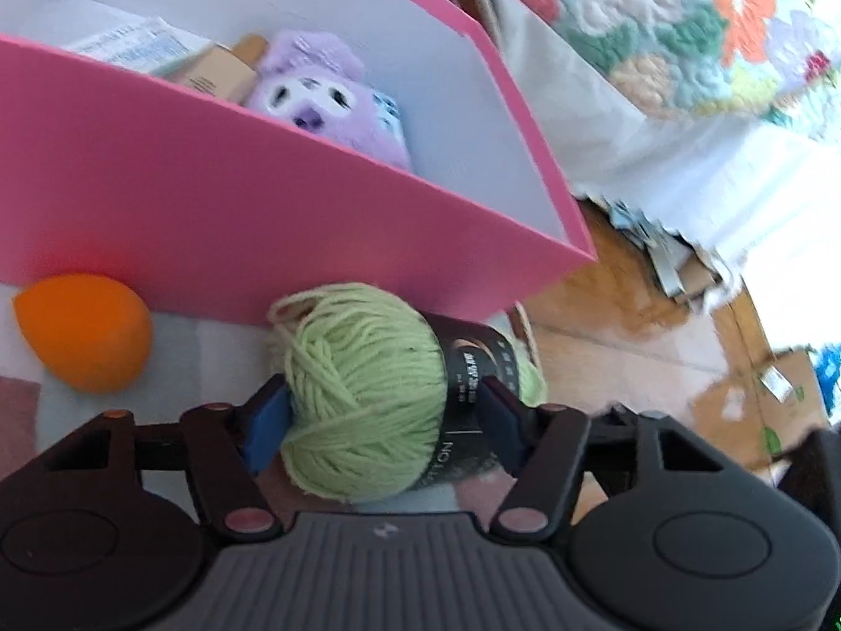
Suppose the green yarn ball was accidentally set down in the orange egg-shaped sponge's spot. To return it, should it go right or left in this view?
right
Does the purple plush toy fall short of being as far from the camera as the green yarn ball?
no
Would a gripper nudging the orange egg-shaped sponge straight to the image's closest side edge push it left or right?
left
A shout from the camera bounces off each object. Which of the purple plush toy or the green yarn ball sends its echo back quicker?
the green yarn ball
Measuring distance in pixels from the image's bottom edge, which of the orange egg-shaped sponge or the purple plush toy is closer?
the orange egg-shaped sponge
